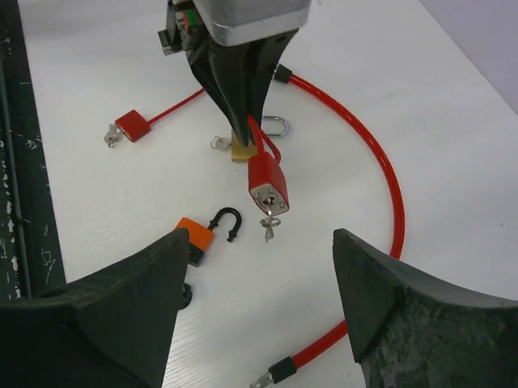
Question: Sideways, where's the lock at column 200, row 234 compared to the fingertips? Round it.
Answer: Approximately 7 cm to the left.

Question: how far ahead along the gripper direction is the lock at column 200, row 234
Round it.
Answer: Approx. 12 cm.

